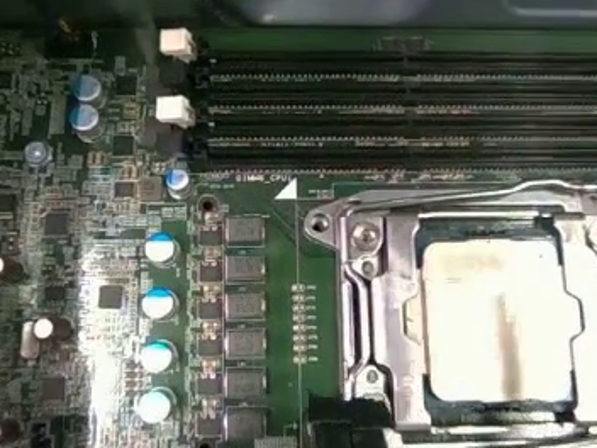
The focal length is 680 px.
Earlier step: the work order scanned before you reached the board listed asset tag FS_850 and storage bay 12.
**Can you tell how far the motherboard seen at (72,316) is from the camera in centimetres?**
19.2

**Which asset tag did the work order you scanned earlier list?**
The work order listed asset tag FS_850.

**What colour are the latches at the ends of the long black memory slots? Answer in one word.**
White

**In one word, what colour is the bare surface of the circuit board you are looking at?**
Green

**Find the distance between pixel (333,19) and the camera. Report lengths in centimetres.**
21.2

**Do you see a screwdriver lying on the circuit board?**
No, there isn't one.

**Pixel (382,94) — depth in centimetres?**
20.5

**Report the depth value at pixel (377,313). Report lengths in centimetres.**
19.0

